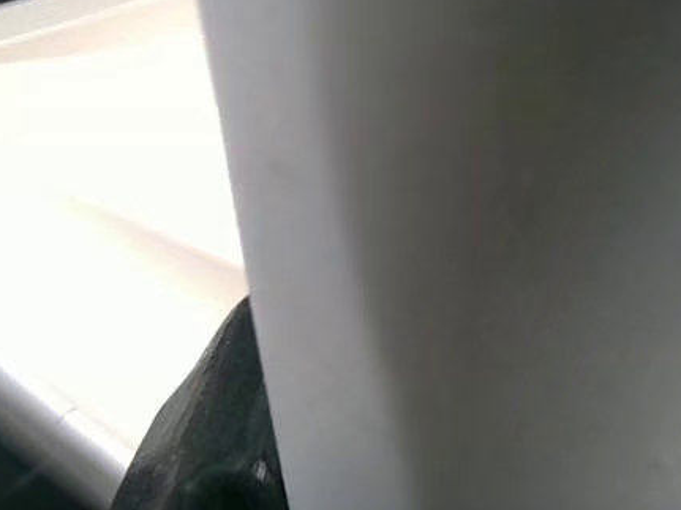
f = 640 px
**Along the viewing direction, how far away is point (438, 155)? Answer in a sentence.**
Point (438, 155) has a depth from the camera of 48 millimetres.

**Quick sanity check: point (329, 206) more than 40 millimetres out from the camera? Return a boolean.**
True

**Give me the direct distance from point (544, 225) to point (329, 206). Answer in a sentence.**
The distance separating point (544, 225) and point (329, 206) is roughly 17 millimetres.

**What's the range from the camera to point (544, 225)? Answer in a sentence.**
Point (544, 225) sits 50 millimetres from the camera.

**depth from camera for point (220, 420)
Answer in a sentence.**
In this image, the depth of point (220, 420) is roughly 63 millimetres.

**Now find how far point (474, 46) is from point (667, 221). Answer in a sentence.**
A straight line from point (667, 221) to point (474, 46) would be 22 millimetres long.

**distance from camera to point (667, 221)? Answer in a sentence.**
From where the picture was taken, point (667, 221) is about 50 millimetres away.

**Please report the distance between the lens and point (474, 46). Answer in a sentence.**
From where the picture was taken, point (474, 46) is about 43 millimetres away.

